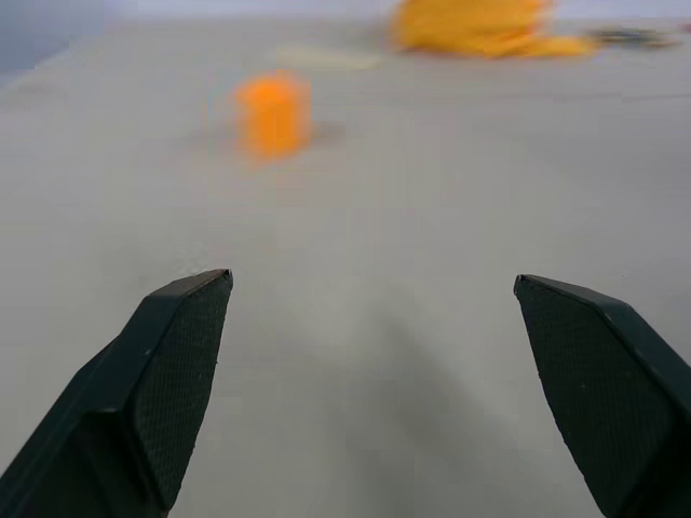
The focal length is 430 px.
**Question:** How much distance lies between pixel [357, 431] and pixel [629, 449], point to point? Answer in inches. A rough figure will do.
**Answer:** 3 inches.

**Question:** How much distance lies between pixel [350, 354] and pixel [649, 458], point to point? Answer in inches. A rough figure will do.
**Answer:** 4 inches.

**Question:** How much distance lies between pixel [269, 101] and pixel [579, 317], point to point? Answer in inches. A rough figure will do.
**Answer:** 9 inches.

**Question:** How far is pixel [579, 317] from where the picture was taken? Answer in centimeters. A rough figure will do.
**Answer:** 8 centimeters.

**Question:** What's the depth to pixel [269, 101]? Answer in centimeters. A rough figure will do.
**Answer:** 25 centimeters.

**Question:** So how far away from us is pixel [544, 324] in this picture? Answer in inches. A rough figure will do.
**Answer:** 4 inches.

